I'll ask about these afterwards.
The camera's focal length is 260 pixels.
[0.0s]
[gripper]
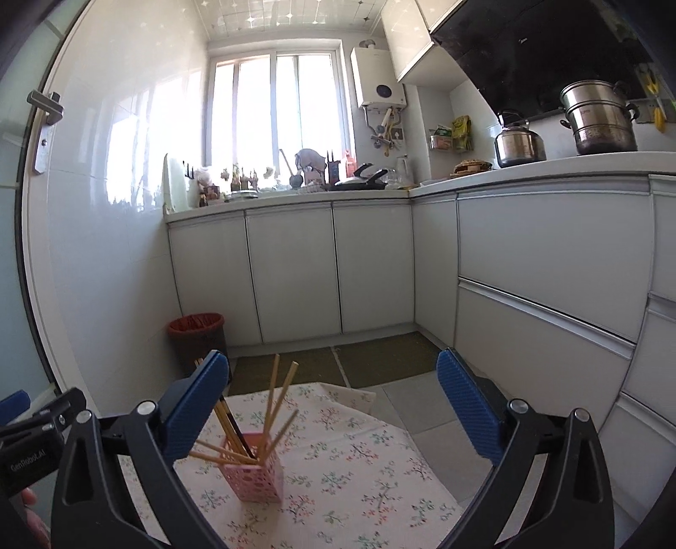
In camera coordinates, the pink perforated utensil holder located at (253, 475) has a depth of 261 mm.
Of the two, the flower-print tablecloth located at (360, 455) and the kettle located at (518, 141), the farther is the kettle.
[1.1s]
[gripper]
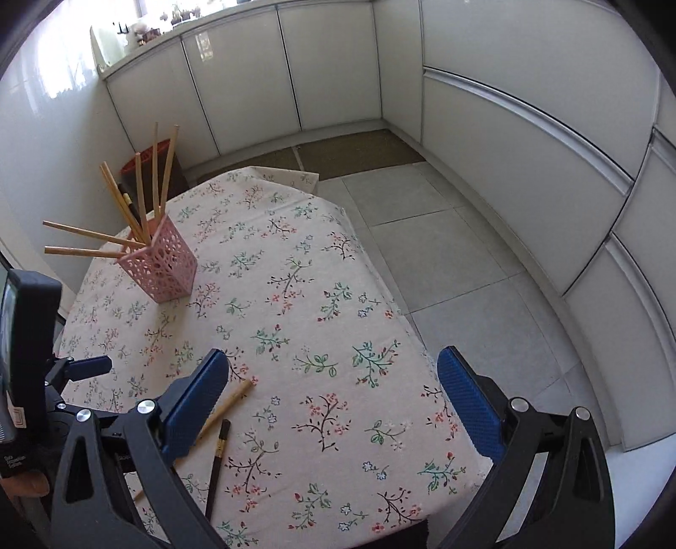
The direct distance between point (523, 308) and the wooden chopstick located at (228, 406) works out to 644 mm.
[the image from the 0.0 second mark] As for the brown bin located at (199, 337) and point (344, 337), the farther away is point (344, 337).
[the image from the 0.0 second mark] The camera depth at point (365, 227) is 1214 mm.
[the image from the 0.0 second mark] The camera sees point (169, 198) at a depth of 1029 mm.
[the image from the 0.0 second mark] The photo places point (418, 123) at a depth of 1440 mm.
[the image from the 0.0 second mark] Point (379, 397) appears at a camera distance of 902 mm.
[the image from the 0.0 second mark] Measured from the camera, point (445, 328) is 1058 mm away.
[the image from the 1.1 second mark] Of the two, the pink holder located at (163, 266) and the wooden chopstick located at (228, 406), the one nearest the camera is the wooden chopstick.
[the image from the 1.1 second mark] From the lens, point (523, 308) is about 515 mm away.
